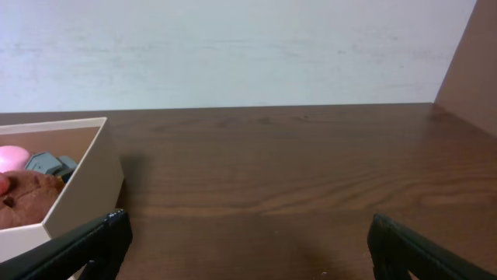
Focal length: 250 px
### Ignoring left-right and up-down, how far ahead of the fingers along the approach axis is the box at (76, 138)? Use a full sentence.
In the pointing direction, the distance still to close between the jaws and the box is 22 cm.

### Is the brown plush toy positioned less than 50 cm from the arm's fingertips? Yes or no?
yes

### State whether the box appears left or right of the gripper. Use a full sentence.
To center on the box, the arm must translate left.

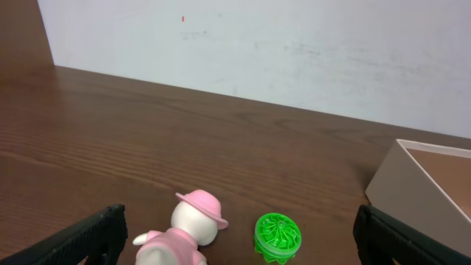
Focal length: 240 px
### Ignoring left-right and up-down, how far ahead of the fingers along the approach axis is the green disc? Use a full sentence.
In the pointing direction, the distance still to close between the jaws and the green disc is 11 cm.

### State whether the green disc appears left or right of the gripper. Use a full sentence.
To center on the green disc, the arm must translate right.

